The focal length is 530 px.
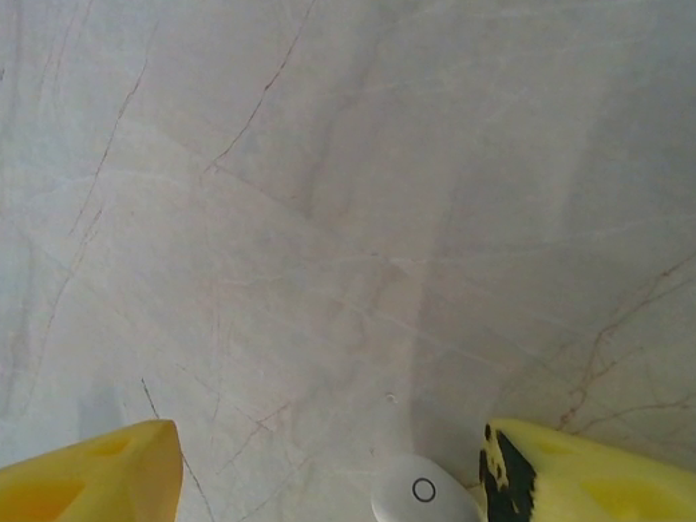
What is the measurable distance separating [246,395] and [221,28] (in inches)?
3.35

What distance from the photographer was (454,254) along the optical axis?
9.3 centimetres

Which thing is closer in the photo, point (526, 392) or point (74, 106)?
point (526, 392)

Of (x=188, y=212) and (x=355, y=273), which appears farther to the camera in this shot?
(x=188, y=212)

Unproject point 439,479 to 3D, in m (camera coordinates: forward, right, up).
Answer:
(0.099, 0.017, -0.041)

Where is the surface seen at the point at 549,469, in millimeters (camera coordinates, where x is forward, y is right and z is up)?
(73, 27, -28)

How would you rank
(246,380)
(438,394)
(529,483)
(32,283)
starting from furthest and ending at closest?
1. (32,283)
2. (246,380)
3. (438,394)
4. (529,483)

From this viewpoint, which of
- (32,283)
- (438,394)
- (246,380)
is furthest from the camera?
(32,283)

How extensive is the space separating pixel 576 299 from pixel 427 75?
0.144 ft

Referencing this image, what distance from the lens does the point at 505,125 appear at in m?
0.084

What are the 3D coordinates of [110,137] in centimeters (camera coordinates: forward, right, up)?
(13.9, -6.5, 3.4)

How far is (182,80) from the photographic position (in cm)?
12.0

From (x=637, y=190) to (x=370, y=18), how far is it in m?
0.053

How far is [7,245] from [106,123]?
8.0 cm

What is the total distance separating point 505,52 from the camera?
0.270 ft

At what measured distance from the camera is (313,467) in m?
0.121

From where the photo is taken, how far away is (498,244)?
3.48 inches

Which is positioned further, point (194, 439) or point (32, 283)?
point (32, 283)

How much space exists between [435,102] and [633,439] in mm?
62

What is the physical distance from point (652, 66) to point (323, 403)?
3.39 inches

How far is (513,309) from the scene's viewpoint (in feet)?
0.293

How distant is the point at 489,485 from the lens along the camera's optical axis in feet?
0.300

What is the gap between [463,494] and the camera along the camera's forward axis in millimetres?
99
